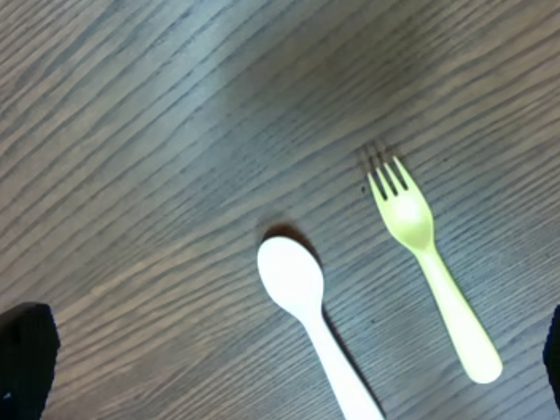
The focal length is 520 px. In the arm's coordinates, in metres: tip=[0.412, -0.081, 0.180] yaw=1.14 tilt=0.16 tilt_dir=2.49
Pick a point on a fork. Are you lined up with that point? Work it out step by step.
Fork: pixel (404, 210)
Spot straight below the gripper: (282, 115)
Gap right in the picture ≈ 0.065 m
Gap up in the picture ≈ -0.051 m
Picture right, in the arm's axes = (cos(yaw), sin(yaw)) = (cos(1.14), sin(1.14)) = (0.418, 0.909)
Picture up, in the arm's axes = (-sin(yaw), cos(yaw)) = (-0.909, 0.418)
Move = gap right · picture right + gap up · picture up = 0.065 · (0.418, 0.909) + (-0.051) · (-0.909, 0.418) = (0.074, 0.038) m
Target = tip + move = (0.412, -0.081) + (0.074, 0.038) = (0.486, -0.043) m
Distance to move = √(0.074² + 0.038²) = 0.083 m
Lined up (within 0.02 m)? 0.083 ≥ 0.02, so no
